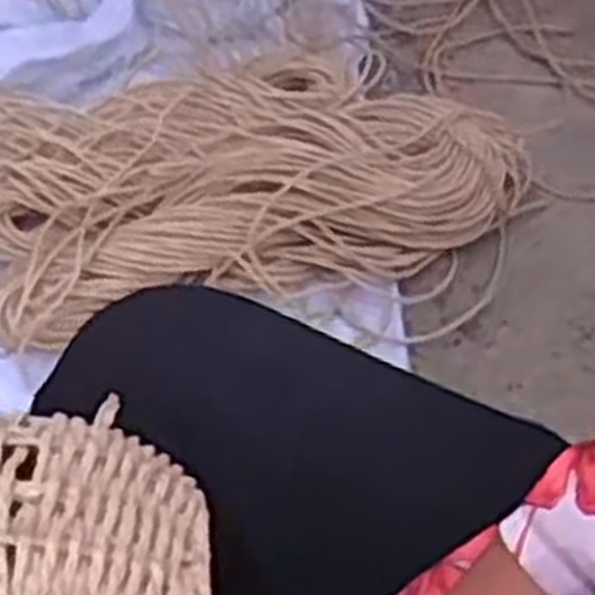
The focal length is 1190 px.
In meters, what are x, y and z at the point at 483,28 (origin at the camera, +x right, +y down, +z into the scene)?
(0.214, -0.310, 1.353)

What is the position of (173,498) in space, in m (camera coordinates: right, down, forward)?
(-0.043, 0.071, 0.428)

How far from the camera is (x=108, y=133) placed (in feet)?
3.745

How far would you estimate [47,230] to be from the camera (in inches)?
43.77

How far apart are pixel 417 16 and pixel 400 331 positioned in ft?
1.431

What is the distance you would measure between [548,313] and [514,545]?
0.728 m

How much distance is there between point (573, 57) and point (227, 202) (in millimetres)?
460

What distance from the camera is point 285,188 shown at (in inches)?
43.79

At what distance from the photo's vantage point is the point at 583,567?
0.385 meters

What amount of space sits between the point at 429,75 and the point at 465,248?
0.837 feet

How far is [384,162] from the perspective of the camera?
1127 millimetres

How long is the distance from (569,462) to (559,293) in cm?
72.5

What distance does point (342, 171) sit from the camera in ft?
3.669

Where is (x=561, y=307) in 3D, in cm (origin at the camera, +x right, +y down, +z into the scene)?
(25.0, 1.0, 111.7)

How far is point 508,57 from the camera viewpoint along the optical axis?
1324 mm

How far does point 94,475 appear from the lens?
1.351ft

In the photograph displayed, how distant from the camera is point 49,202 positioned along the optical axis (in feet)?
3.624

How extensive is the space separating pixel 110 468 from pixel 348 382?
6.24 inches
